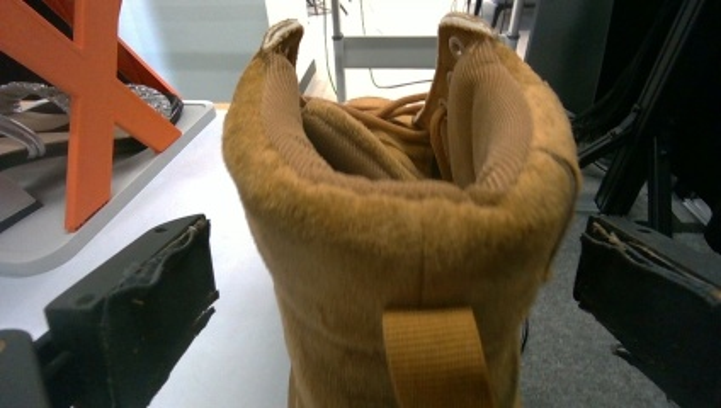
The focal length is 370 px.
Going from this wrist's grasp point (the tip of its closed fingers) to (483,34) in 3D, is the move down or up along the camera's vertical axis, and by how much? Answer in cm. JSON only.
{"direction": "up", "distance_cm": 5.7}

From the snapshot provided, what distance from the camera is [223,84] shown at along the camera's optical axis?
5.846 ft

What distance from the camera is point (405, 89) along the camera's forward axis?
213.9 cm

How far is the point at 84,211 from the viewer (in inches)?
10.20

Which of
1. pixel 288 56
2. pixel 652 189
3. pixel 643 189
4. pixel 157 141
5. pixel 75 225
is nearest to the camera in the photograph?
pixel 288 56

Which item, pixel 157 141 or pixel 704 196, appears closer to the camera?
pixel 157 141

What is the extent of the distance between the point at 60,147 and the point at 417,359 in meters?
0.340

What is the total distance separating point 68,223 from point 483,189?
0.953ft

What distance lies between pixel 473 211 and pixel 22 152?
332mm

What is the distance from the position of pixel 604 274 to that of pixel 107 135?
1.042 feet

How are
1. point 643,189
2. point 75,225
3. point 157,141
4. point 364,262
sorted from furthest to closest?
1. point 643,189
2. point 157,141
3. point 75,225
4. point 364,262

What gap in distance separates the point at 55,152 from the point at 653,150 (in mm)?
1291

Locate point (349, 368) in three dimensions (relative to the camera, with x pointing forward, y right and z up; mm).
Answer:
(84, -2, -37)

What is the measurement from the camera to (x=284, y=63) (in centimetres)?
10.6

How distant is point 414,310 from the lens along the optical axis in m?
0.065

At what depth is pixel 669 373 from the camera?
0.066 meters

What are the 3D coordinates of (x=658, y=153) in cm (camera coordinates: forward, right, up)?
(101.4, 82.8, 13.7)

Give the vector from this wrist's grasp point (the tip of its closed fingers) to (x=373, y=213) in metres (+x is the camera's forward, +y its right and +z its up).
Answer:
(-0.050, -0.007, 0.005)

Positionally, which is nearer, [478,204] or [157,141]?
[478,204]

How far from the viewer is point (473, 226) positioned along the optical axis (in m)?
0.061

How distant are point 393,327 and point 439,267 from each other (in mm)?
14

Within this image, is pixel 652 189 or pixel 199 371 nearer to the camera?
pixel 199 371

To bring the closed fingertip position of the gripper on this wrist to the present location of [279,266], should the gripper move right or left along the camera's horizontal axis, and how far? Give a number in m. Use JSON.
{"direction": "left", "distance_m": 0.025}

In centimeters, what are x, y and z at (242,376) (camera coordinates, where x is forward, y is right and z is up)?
(18.4, -5.9, -8.7)

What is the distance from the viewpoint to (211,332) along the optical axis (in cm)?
20.3

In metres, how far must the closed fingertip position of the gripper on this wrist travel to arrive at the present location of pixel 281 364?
0.118

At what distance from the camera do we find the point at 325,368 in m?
0.089
